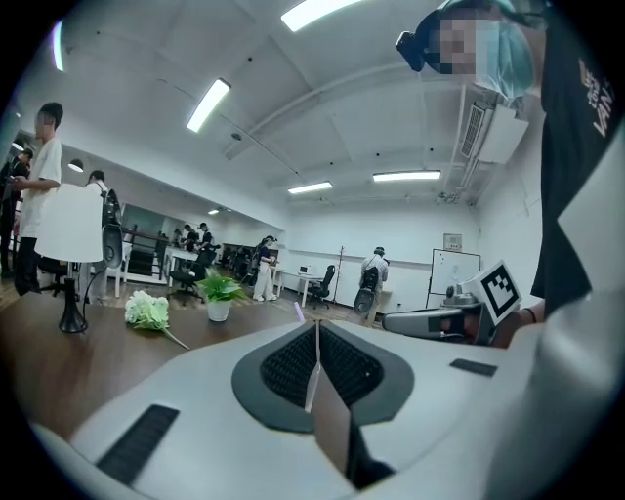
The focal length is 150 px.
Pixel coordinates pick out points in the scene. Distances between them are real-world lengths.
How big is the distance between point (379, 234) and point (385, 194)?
103.0 centimetres

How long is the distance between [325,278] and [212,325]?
125.51 inches

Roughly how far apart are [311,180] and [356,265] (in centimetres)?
257.7

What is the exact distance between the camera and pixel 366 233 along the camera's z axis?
379.4cm

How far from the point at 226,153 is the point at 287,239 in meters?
3.250

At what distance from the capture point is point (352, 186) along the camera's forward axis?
12.025ft

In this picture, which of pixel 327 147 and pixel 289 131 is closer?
pixel 289 131

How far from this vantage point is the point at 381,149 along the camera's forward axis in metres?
2.449

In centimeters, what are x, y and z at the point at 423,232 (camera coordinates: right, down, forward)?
(265.0, -40.7, 308.5)

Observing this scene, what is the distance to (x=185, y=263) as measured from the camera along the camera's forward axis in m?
2.464

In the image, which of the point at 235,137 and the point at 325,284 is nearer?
the point at 235,137

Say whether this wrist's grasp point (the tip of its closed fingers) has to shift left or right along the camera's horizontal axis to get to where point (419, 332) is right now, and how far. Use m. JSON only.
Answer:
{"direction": "right", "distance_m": 0.121}

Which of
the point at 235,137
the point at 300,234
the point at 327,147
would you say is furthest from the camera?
the point at 300,234

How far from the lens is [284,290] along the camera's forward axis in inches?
183.95

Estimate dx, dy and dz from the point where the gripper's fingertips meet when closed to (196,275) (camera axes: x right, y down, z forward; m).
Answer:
(-2.088, 0.413, 2.088)

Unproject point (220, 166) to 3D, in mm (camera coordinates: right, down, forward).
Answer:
(-2431, -2165, 3154)

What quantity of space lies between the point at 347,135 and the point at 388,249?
2.733 meters

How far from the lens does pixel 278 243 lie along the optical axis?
522.1cm

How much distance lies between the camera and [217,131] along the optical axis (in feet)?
8.023

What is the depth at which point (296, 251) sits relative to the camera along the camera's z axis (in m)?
4.919

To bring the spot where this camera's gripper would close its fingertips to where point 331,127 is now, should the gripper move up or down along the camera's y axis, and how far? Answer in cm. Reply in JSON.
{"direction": "up", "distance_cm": 230.8}

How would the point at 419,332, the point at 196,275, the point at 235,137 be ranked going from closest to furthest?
the point at 419,332 < the point at 235,137 < the point at 196,275

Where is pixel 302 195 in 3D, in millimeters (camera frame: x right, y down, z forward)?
(-382, -1775, 4669)

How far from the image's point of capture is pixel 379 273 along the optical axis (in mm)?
2335

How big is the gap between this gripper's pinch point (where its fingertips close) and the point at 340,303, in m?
4.119

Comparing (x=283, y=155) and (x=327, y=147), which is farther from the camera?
(x=283, y=155)

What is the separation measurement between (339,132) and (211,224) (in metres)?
5.422
